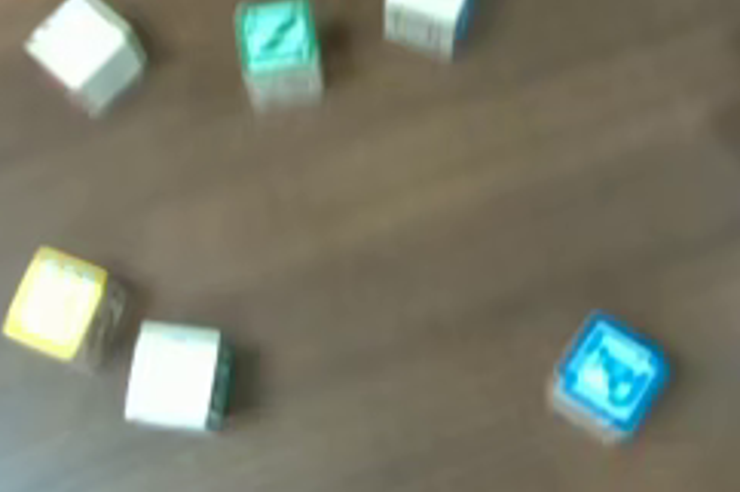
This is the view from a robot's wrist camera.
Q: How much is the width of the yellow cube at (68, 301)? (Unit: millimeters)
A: 36 millimeters.
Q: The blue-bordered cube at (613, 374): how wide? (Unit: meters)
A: 0.035 meters.
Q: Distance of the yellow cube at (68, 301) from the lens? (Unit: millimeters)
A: 370 millimeters.
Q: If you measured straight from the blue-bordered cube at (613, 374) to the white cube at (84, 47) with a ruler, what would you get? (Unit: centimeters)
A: 24.0 centimeters.
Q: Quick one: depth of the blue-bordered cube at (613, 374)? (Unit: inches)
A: 13.9 inches.
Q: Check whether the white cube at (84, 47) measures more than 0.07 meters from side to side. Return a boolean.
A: False
